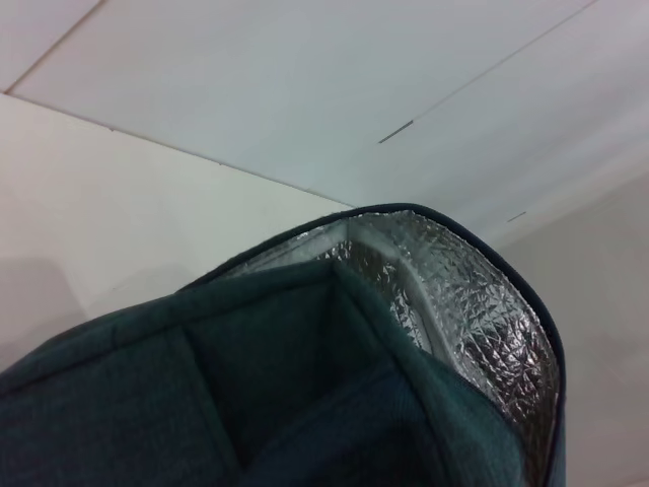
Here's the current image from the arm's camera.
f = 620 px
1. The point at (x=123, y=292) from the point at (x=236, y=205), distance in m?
0.198
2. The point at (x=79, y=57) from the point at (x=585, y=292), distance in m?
1.306
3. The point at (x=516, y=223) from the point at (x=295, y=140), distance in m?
0.857
